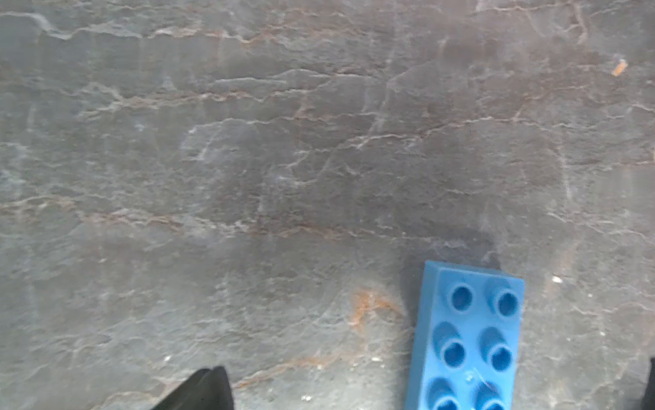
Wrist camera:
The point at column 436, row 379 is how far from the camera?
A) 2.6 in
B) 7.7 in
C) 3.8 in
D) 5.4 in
D) 5.4 in
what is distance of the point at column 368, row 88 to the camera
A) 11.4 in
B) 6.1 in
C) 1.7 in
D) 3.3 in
B) 6.1 in
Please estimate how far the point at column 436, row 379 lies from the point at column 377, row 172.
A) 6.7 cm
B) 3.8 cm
A) 6.7 cm
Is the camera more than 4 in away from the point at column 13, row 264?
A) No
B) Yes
B) Yes
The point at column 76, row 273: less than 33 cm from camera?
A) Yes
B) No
A) Yes
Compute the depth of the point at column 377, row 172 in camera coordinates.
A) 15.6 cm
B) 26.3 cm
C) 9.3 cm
A) 15.6 cm
